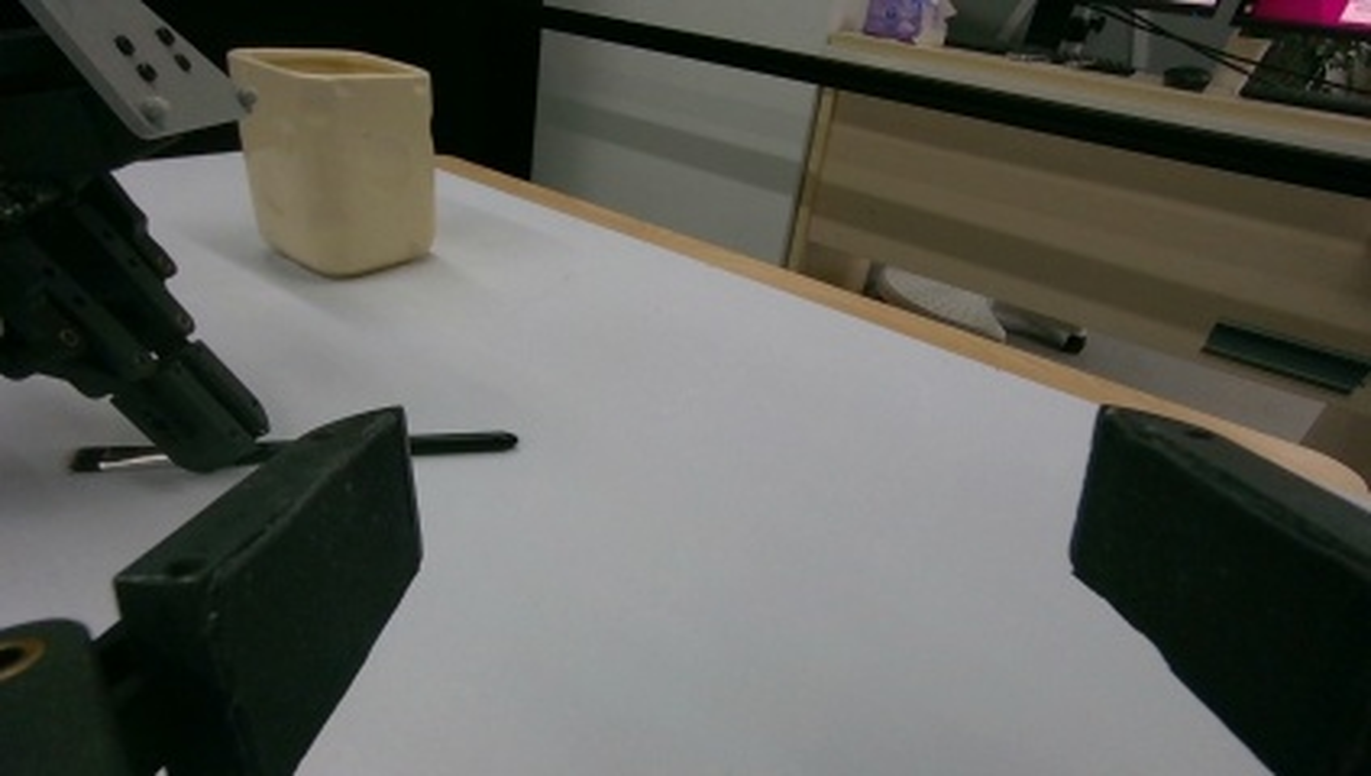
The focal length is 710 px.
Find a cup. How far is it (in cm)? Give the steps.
Pixel: (334, 134)
Opposite edges: (248, 165), (433, 156)
Apparent span = sqrt((433 - 248)^2 + (165 - 156)^2) = 185 px
Actual span ≈ 9.8 cm
Depth = focal length * actual span / apparent span = 710 * 9.8 / 185 = 37.6 cm
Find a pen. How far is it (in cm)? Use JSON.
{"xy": [118, 457], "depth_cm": 24.4}
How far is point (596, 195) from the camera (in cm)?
181.3
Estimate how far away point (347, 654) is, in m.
0.073
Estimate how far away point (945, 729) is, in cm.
19.6
